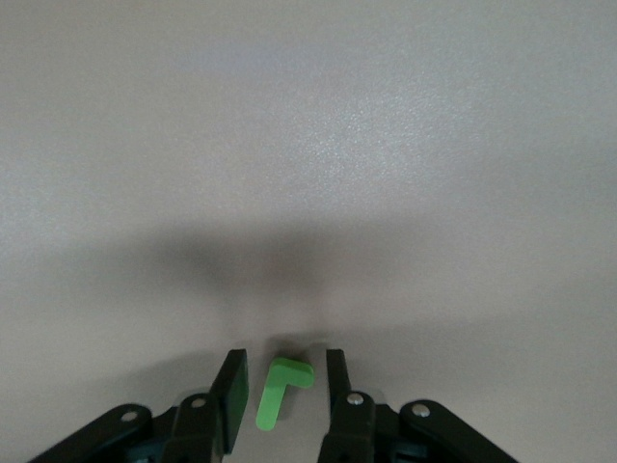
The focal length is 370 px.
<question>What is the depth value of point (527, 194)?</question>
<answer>The camera is 15.2 centimeters from point (527, 194).</answer>
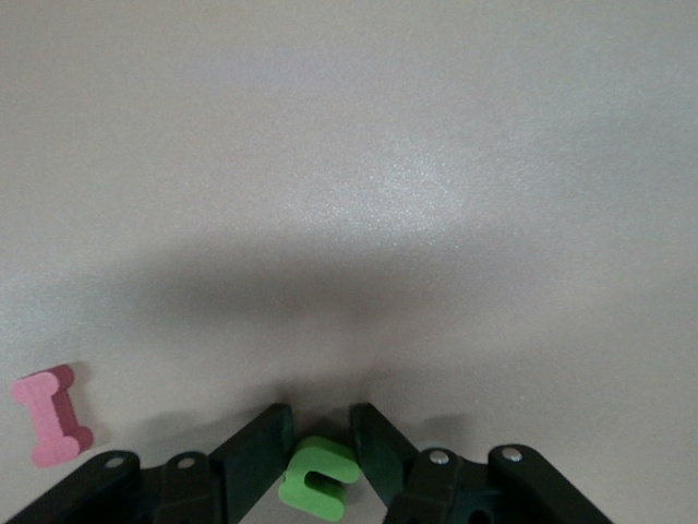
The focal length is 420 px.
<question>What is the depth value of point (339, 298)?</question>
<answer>The camera is 15.0 centimeters from point (339, 298).</answer>
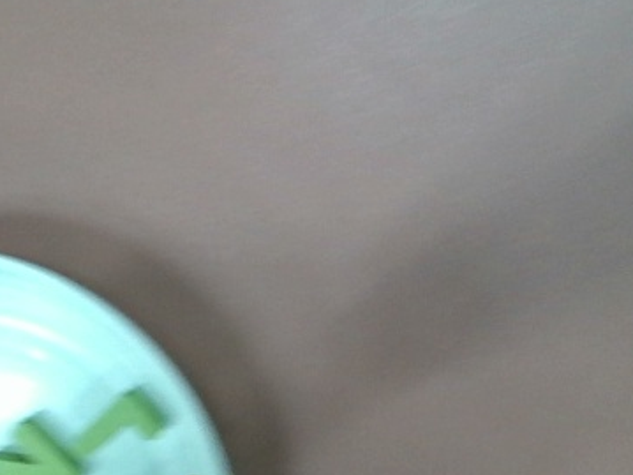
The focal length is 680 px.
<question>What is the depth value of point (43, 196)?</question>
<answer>The camera is 20.2 centimeters from point (43, 196).</answer>
